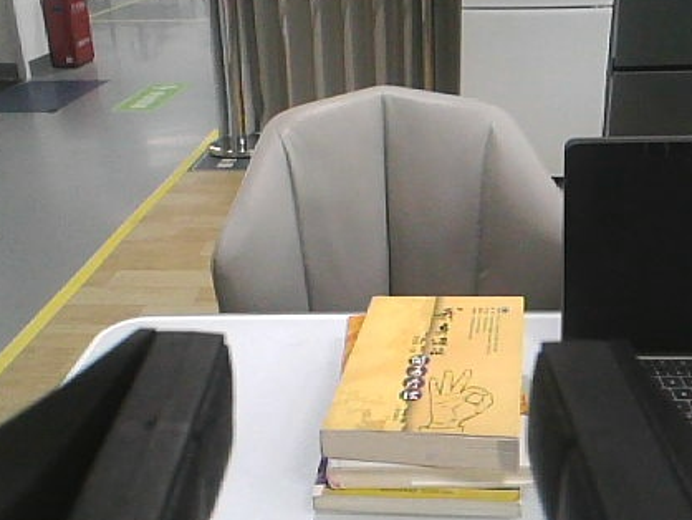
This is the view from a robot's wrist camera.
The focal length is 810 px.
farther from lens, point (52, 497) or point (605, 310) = Point (605, 310).
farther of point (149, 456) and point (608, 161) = Point (608, 161).
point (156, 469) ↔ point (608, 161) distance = 69.9 centimetres.
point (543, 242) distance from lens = 104.0 centimetres.
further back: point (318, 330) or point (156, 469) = Point (318, 330).
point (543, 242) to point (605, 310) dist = 28.1 centimetres.
